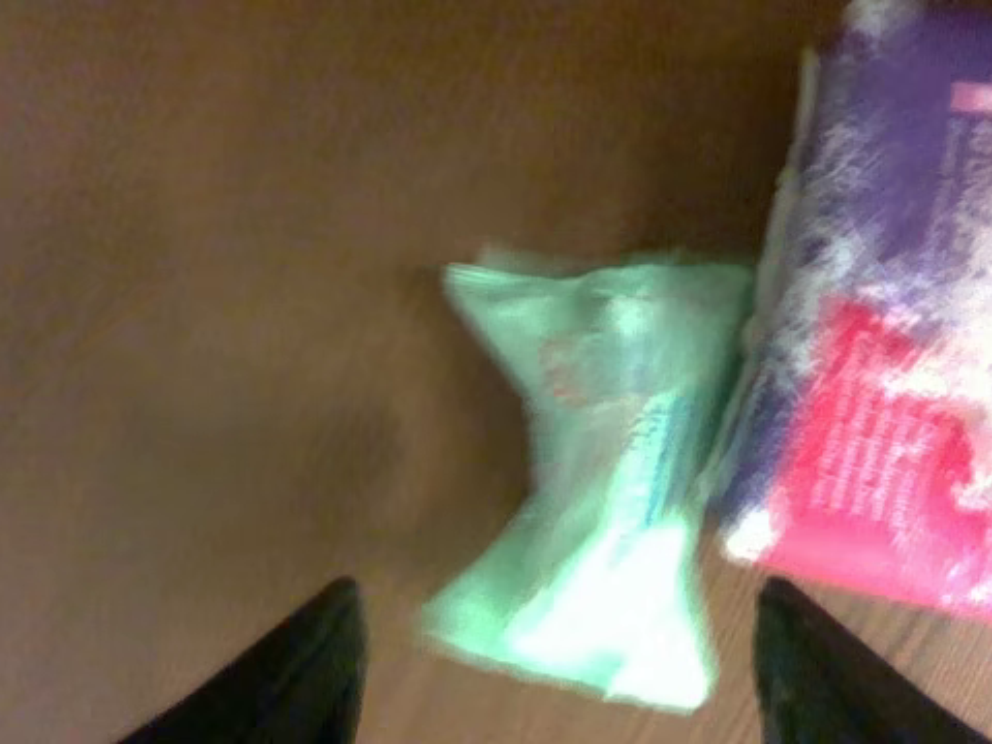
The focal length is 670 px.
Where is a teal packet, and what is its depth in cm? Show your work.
Location: (575, 608)
Edge pixels: (573, 683), (598, 270)
Apparent size = √((598 - 573)² + (683 - 270)²) = 414 px
Physical size ≈ 11.4 cm
Distance = focal length × physical size / apparent size = 670 × 11.4 / 414 = 18.4 cm
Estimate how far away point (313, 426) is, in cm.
22.9
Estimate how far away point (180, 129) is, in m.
0.243
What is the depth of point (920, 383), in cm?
14.1
